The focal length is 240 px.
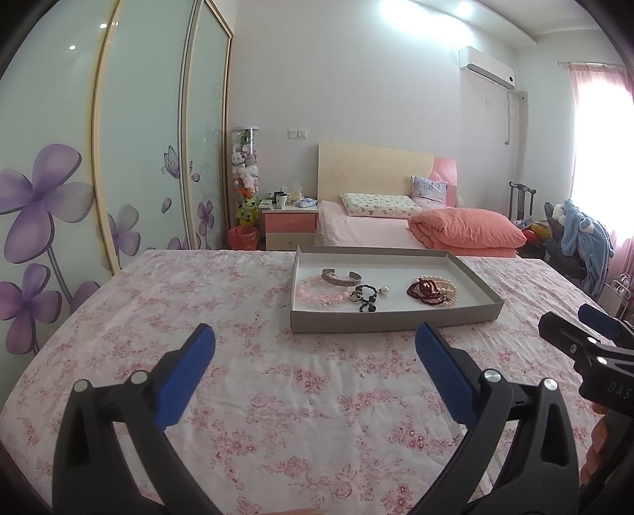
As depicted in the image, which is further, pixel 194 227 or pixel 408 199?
pixel 408 199

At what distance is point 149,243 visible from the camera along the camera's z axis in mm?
1011

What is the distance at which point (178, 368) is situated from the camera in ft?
0.212

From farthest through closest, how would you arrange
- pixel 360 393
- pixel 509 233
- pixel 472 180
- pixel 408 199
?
pixel 472 180 → pixel 408 199 → pixel 509 233 → pixel 360 393

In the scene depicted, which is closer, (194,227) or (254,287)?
(254,287)

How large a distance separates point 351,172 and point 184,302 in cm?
208.1

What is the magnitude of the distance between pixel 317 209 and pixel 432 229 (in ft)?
3.201

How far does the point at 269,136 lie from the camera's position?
6.664 feet

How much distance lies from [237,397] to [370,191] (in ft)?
7.354

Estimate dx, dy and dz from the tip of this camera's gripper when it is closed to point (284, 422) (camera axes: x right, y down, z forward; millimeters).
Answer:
(-28, 111, 49)

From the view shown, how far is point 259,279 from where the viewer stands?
0.409 m

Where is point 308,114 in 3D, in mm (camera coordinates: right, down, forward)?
(-71, -1334, 1972)

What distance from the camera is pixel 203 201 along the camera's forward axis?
1653 mm

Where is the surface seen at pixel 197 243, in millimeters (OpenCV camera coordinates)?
(-846, -111, 1592)

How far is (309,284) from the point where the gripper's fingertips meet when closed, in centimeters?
25.5

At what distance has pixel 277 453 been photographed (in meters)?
0.150

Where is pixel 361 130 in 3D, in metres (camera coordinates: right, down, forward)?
(0.430, -1.217, 2.054)

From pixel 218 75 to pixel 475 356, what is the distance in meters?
2.399

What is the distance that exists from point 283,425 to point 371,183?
7.403 ft

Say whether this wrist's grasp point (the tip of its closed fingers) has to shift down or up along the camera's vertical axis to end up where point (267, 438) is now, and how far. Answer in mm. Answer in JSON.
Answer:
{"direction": "down", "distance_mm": 118}

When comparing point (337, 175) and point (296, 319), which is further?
point (337, 175)

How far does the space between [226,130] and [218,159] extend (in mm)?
318

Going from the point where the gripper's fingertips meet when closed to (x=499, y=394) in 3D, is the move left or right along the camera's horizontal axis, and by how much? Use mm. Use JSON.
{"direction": "right", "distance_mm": 54}

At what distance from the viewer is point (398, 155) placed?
211.2 centimetres

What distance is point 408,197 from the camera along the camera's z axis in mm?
2253

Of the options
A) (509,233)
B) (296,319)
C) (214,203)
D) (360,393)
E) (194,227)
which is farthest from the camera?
(214,203)

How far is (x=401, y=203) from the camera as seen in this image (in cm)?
196.2
